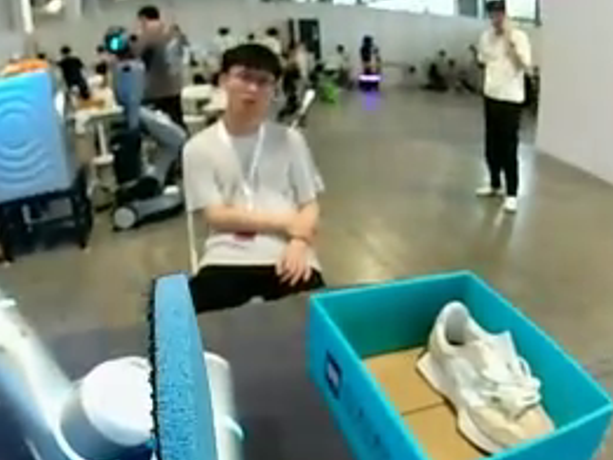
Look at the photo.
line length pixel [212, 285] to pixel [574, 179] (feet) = 16.3
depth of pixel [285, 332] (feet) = 2.9
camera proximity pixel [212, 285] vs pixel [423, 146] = pixel [212, 285]
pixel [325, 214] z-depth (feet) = 12.0
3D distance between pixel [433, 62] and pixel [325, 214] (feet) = 15.9
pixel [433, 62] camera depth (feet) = 24.0
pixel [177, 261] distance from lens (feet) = 9.6
